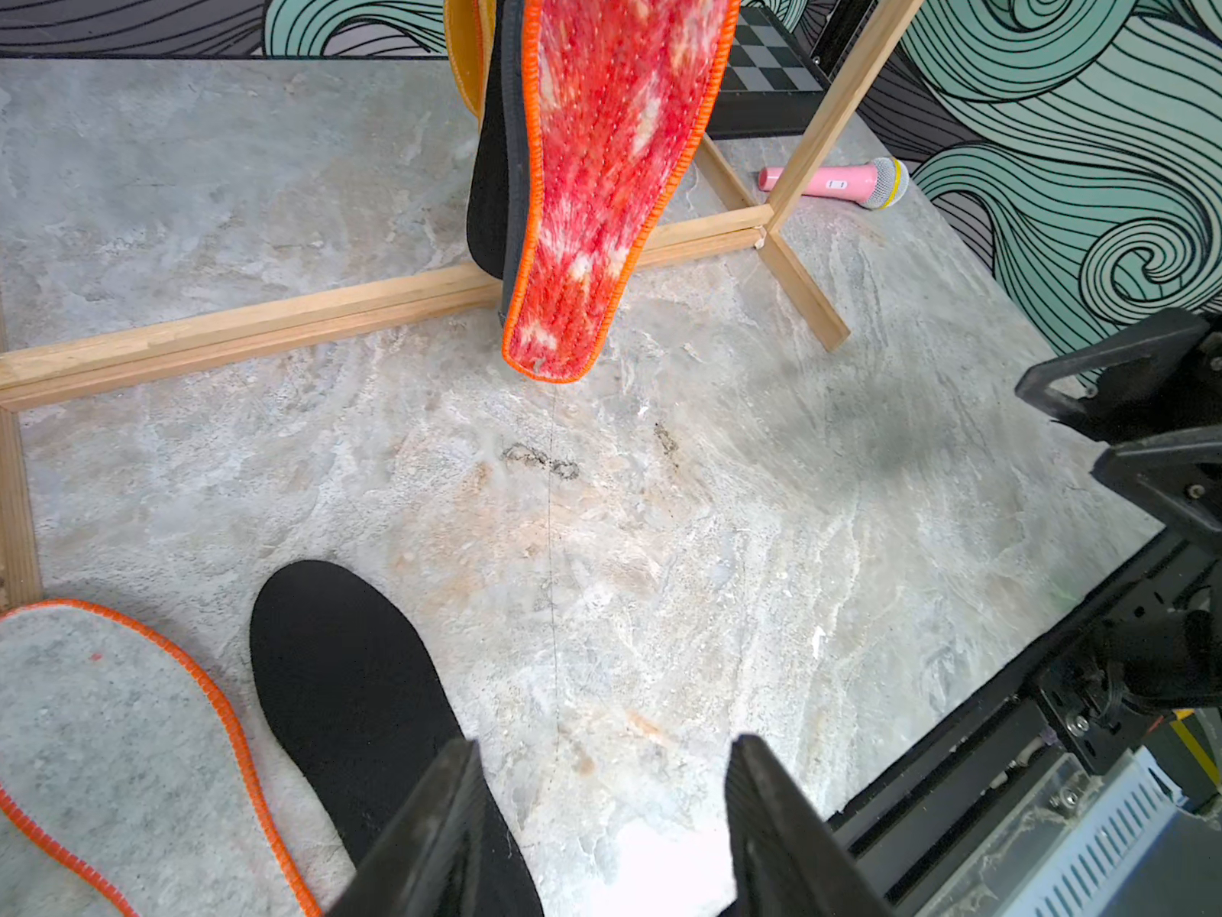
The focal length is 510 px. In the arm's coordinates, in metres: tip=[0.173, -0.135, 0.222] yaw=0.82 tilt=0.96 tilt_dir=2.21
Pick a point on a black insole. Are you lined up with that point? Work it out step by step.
Black insole: at (347, 675)
Where the gripper would land if lowered straight down: (507, 750)
Error right in the image ≈ -0.089 m
Error up in the image ≈ 0.035 m
Image right, in the arm's axes = (cos(yaw), sin(yaw)) = (cos(0.82), sin(0.82)) = (0.682, 0.731)
Image up, in the arm's axes = (-sin(yaw), cos(yaw)) = (-0.731, 0.682)
Move = error right · image right + error up · image up = -0.089 · (0.682, 0.731) + 0.035 · (-0.731, 0.682) = (-0.086, -0.041) m
Goal = tip + move = (0.173, -0.135) + (-0.086, -0.041) = (0.087, -0.176) m
Distance to move = √((-0.086)² + (-0.041)²) = 0.095 m
Lined up (within 0.02 m)? 0.095 ≥ 0.02, so no
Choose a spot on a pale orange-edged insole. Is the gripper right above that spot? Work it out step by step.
Pale orange-edged insole: at (91, 737)
Where the gripper would land if lowered straight down: (507, 750)
Error right in the image ≈ -0.198 m
Error up in the image ≈ 0.007 m
Image right, in the arm's axes = (cos(yaw), sin(yaw)) = (cos(0.82), sin(0.82)) = (0.682, 0.731)
Image up, in the arm's axes = (-sin(yaw), cos(yaw)) = (-0.731, 0.682)
Move = error right · image right + error up · image up = -0.198 · (0.682, 0.731) + 0.007 · (-0.731, 0.682) = (-0.140, -0.140) m
Goal = tip + move = (0.173, -0.135) + (-0.140, -0.140) = (0.033, -0.275) m
Distance to move = √((-0.140)² + (-0.140)²) = 0.198 m
Lined up (within 0.02 m)? 0.198 ≥ 0.02, so no
